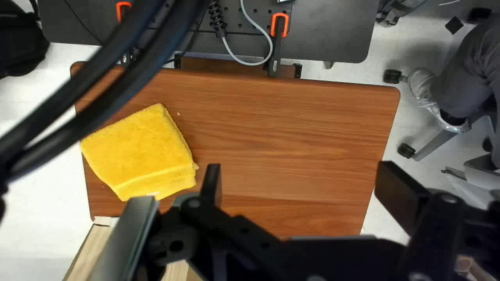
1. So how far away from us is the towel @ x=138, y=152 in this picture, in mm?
521 mm
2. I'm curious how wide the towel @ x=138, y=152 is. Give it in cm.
17.8 cm
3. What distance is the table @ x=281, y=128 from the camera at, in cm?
54.1 cm
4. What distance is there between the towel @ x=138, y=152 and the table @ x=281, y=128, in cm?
26.5 cm
